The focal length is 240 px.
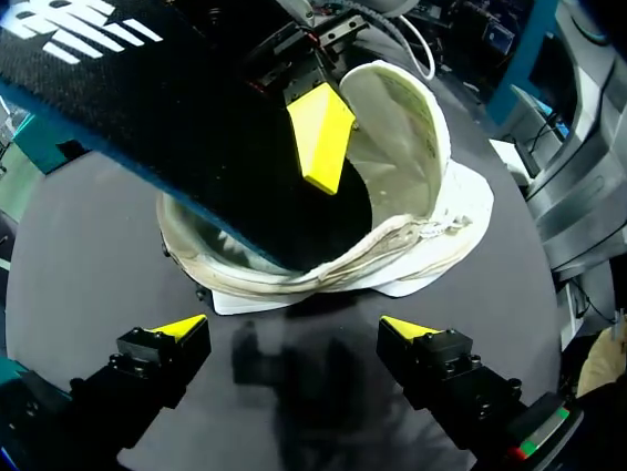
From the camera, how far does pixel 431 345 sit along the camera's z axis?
73 mm

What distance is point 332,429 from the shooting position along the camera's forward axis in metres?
0.143

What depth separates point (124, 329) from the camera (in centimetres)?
16.0

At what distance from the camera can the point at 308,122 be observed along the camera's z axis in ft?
0.264

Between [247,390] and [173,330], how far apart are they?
12.0 centimetres

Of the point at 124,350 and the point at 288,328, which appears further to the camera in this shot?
the point at 288,328

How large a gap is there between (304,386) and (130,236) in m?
0.232

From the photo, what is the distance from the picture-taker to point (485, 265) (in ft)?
0.694

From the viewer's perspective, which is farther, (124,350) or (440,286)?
(440,286)

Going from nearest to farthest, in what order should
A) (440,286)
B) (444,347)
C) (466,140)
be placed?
(444,347), (440,286), (466,140)

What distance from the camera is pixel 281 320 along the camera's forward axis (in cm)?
18.1

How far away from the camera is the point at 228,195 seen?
62 millimetres

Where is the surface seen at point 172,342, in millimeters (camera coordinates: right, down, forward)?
(-46, 35, 60)

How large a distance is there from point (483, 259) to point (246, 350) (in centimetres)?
26.0

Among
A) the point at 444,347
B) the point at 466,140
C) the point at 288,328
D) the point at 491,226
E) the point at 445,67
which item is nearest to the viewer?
the point at 444,347

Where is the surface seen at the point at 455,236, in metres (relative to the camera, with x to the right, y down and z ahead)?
(0.109, 0.001, 0.156)

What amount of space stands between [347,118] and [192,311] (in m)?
0.189

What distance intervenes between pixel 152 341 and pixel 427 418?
224 millimetres

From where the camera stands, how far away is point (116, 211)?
0.694ft

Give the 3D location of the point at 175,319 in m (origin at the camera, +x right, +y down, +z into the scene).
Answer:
(-0.122, 0.075, 0.172)

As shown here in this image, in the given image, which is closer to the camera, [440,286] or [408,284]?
[408,284]

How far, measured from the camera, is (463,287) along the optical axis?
0.200 metres

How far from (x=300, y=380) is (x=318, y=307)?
0.064 metres
